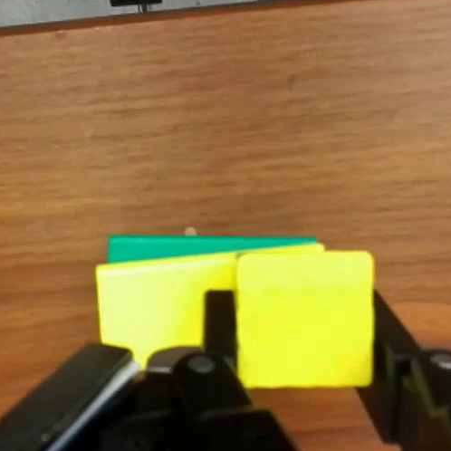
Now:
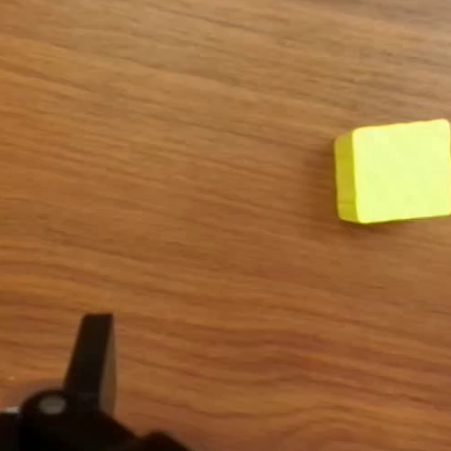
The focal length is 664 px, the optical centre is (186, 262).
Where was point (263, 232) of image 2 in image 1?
out of view
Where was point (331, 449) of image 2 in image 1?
out of view
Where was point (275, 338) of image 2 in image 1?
out of view
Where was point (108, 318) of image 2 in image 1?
on the gripper
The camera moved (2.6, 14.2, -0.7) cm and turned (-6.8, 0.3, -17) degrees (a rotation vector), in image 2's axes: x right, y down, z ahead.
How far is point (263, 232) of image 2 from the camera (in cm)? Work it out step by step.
Match in image 1: out of view, so can't triangulate
Estimated depth ≈ 24.6 cm
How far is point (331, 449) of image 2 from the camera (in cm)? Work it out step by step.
Match in image 1: out of view, so can't triangulate
Estimated depth ≈ 25.4 cm
